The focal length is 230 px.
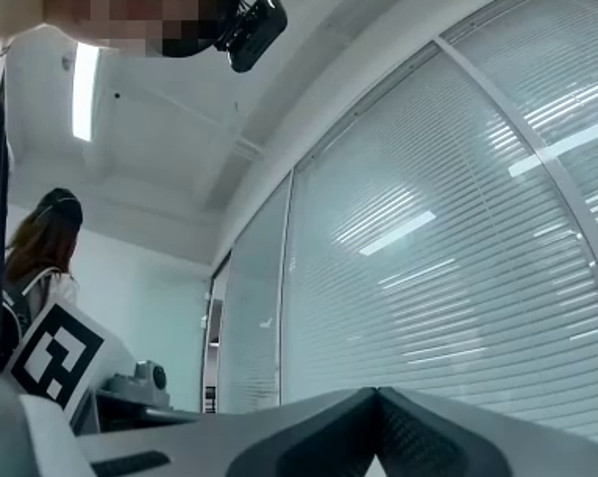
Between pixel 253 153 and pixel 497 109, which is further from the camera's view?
pixel 253 153

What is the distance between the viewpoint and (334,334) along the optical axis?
713mm

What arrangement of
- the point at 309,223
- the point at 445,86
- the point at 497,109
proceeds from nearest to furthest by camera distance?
the point at 497,109, the point at 445,86, the point at 309,223

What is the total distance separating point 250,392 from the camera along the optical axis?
108.9 centimetres

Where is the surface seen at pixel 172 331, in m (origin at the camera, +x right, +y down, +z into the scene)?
(-1.466, 0.975, 2.535)

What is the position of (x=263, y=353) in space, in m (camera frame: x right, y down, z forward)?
(-0.195, 0.542, 1.087)

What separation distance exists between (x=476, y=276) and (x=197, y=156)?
2.966m

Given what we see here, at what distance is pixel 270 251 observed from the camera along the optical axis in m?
1.388

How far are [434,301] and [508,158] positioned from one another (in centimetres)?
39.7

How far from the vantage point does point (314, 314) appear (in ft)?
2.765

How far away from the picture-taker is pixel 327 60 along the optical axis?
184.8 centimetres

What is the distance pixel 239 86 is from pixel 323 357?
7.646 ft

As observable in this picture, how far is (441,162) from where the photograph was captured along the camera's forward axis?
1.943 feet

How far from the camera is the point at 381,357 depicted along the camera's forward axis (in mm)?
527

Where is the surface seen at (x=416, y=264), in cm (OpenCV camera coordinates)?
(29.3, 6.1, 54.3)

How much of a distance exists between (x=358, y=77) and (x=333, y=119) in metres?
0.329

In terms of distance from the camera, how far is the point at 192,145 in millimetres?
2619

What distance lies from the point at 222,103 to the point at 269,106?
0.451 m

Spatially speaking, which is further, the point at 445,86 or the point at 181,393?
the point at 181,393

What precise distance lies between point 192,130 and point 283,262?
2088 millimetres

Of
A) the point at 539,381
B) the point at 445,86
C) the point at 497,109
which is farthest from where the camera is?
the point at 445,86

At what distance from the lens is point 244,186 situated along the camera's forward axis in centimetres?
265.9

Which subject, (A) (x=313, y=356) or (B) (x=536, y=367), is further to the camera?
(A) (x=313, y=356)
